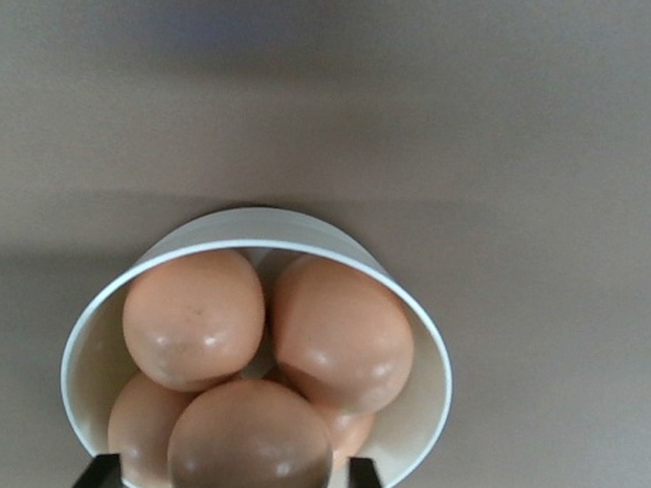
Is the egg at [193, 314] wider than 3 in across?
Answer:
no
Measured from the bowl at [273, 236], is the egg up or down in the camera frame?
Answer:
down
To be horizontally centred in the wrist-camera photo, does the egg need to move right or left?
Answer:
right
